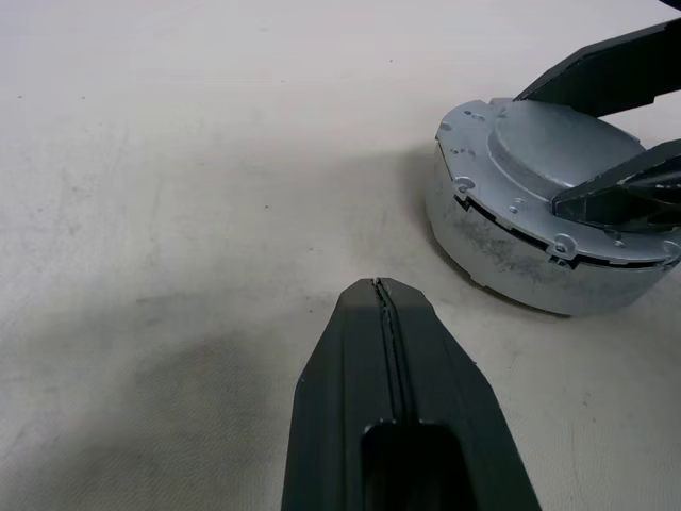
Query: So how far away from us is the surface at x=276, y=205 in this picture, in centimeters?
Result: around 16.3 centimeters
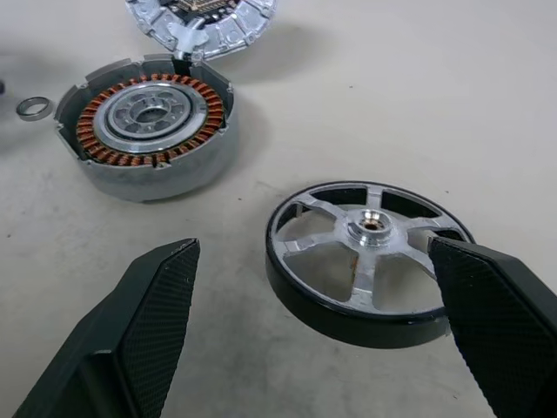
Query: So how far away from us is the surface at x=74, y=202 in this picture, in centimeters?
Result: around 18.0 centimeters
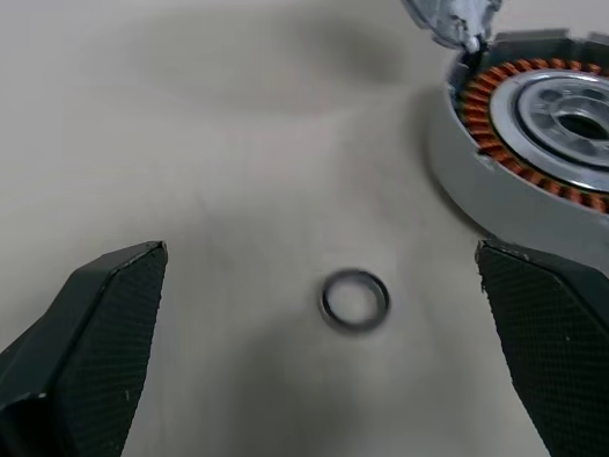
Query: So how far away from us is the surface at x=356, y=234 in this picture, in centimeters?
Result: around 14.9 centimeters
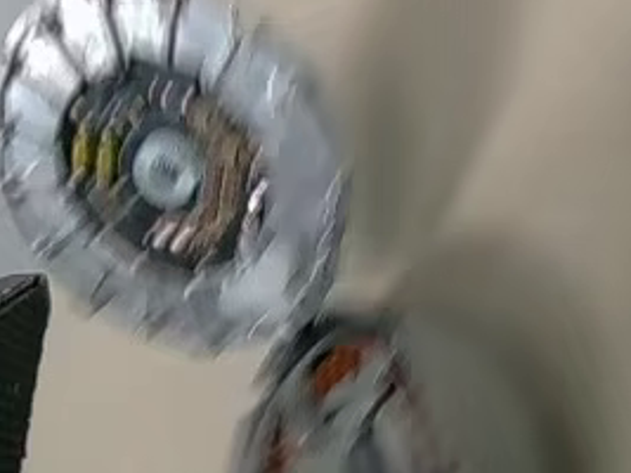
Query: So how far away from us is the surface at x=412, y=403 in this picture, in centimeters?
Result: around 18.3 centimeters
